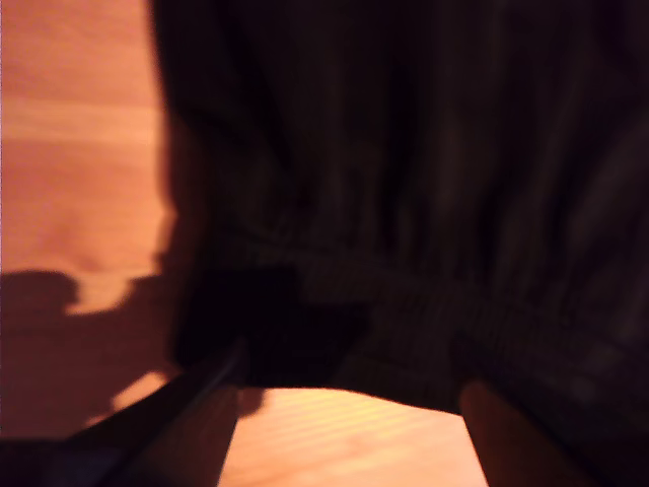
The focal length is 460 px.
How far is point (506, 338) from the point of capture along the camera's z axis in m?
0.210

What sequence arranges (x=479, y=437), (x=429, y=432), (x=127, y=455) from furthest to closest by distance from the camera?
(x=429, y=432) → (x=479, y=437) → (x=127, y=455)

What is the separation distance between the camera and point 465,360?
0.116 meters

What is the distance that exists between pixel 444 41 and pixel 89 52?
0.391 feet

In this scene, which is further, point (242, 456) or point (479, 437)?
point (242, 456)

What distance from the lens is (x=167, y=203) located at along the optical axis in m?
0.147

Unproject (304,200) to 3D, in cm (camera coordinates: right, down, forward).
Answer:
(-1.1, -1.9, 16.5)

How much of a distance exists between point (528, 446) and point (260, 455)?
120 millimetres

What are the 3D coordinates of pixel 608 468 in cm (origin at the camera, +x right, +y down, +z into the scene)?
(3.9, 3.1, 6.6)

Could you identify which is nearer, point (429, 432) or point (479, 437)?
point (479, 437)

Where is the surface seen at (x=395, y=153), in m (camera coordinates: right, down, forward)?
(0.023, -0.038, 0.174)

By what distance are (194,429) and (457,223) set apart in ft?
0.441

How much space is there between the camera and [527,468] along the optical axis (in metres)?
0.090

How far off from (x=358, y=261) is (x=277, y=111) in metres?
0.063

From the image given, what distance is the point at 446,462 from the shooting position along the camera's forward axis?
21.7 centimetres

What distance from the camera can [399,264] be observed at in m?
0.184

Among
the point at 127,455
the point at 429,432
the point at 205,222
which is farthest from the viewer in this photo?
the point at 429,432

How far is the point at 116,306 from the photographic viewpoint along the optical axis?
14.8cm

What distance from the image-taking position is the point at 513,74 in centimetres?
18.8

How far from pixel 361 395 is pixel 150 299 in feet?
0.306

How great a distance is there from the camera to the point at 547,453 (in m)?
0.082

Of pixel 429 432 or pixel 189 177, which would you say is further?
pixel 429 432

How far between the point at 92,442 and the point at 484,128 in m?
0.171
